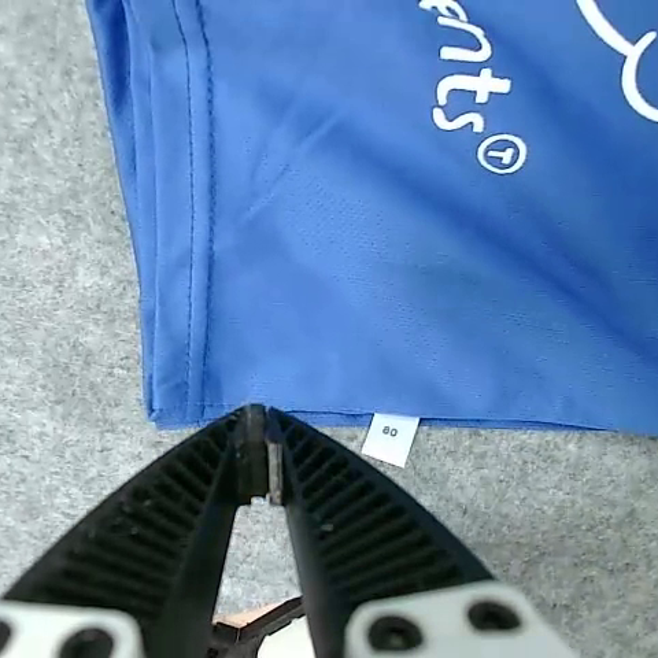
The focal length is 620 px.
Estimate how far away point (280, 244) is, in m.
0.19
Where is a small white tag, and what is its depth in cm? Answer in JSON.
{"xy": [392, 432], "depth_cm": 20.7}
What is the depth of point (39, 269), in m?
0.20
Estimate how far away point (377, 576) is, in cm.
8.3
